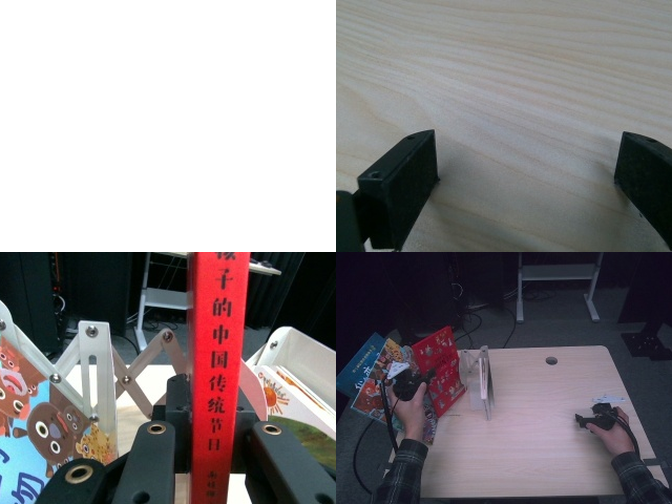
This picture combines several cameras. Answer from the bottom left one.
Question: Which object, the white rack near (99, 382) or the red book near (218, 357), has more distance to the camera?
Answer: the white rack

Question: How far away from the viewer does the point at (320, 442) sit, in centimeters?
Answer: 19.0 centimeters

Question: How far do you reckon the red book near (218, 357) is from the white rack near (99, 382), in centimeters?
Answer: 15.8 centimeters

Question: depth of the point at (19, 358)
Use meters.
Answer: 0.173 meters

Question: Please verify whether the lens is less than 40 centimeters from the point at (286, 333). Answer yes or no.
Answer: yes

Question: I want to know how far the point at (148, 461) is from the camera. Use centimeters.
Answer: 6.1 centimeters

